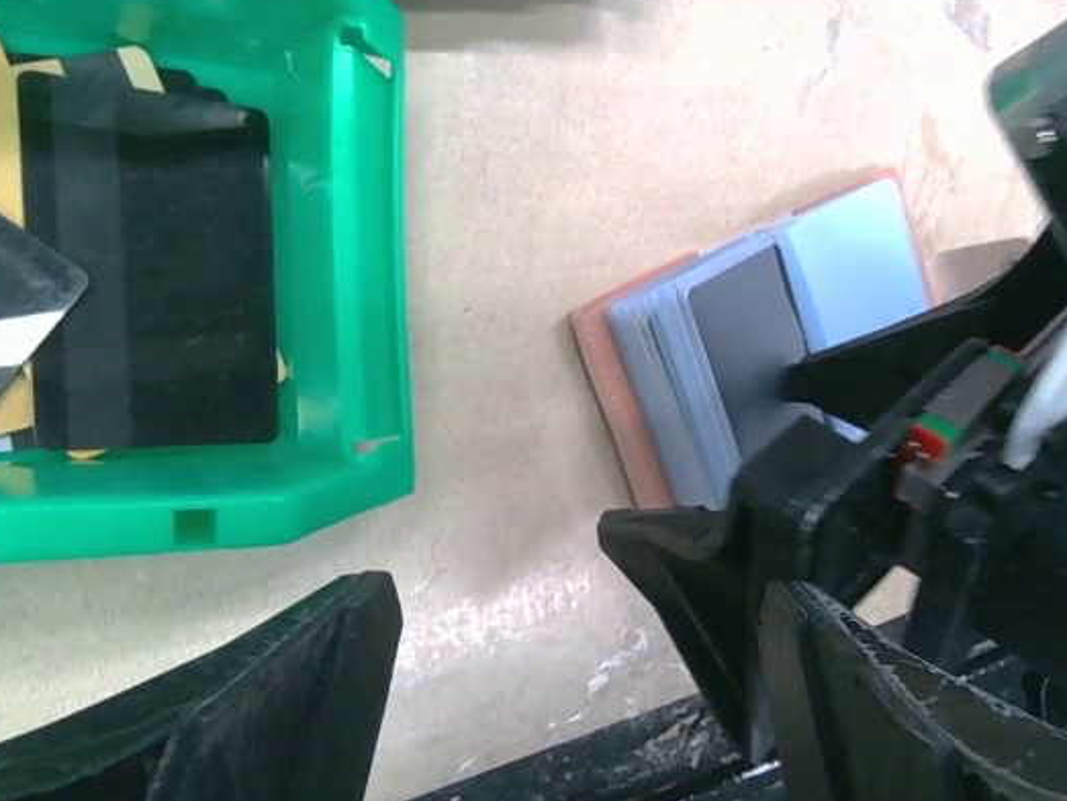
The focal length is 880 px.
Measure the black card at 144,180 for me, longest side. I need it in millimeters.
83 millimeters
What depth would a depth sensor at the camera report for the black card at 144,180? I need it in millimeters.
207 millimeters
